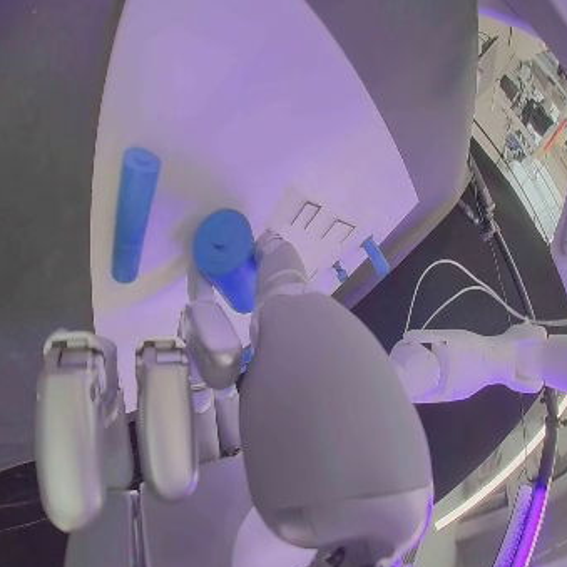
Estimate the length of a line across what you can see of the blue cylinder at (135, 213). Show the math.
True span ≈ 4.8 cm
Edges: (127, 281), (143, 150)
Span in the image = sqrt((143 - 127)^2 + (281 - 150)^2) = 132 px
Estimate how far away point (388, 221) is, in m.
0.270
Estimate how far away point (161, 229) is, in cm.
10.5
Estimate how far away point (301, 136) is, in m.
0.103
